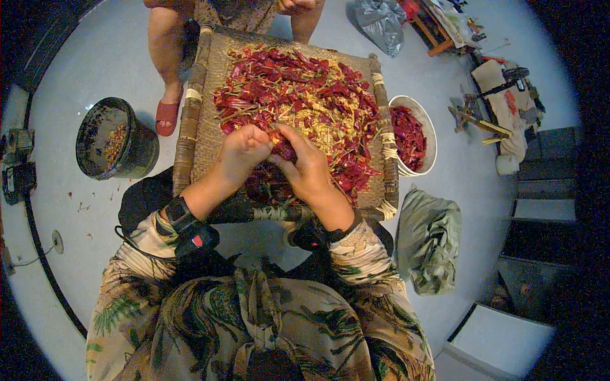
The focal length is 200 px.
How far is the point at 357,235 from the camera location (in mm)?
311

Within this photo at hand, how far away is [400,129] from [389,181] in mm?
256

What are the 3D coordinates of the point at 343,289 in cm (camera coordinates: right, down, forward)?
(9.6, 18.9, 32.2)

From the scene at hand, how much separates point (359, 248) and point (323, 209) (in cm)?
9.9

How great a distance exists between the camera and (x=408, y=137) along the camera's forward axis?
0.614 m

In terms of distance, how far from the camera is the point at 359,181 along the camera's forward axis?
51.5 centimetres

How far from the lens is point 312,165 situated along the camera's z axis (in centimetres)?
28.3

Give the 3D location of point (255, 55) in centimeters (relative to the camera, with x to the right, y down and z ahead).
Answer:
(-10.7, -39.6, 47.3)

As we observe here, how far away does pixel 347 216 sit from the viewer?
0.318 meters

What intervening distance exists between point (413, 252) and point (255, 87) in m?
0.968

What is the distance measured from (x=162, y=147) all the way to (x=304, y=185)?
681mm

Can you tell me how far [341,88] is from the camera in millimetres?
468

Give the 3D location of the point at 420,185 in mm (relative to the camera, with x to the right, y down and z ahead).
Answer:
(1605, -35, 2069)

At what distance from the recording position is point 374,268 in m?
0.315

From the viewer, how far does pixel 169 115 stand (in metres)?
0.655

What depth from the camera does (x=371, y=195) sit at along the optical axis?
534 mm
